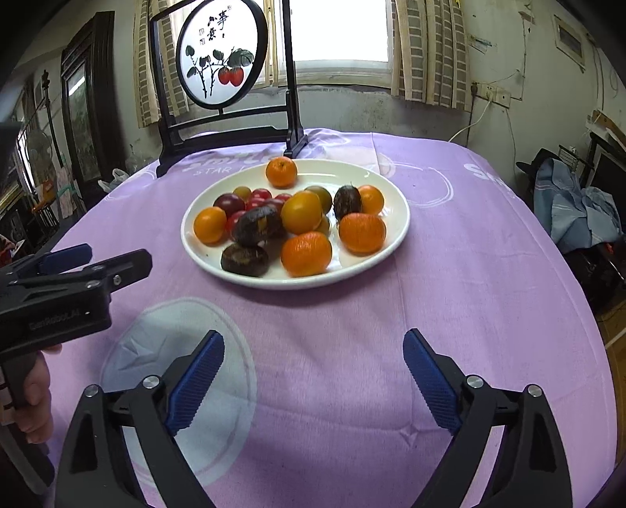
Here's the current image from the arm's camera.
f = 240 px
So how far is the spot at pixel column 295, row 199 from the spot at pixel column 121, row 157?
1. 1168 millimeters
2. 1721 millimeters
2.

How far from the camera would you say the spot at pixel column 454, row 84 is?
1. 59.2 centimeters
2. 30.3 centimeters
1.

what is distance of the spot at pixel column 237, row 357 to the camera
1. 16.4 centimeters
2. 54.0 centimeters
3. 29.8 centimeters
1.

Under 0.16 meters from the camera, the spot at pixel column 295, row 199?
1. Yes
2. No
2.

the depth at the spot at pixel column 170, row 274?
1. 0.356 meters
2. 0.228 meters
2.

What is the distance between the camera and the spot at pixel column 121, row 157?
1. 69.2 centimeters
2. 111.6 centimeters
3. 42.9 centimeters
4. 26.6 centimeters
2.

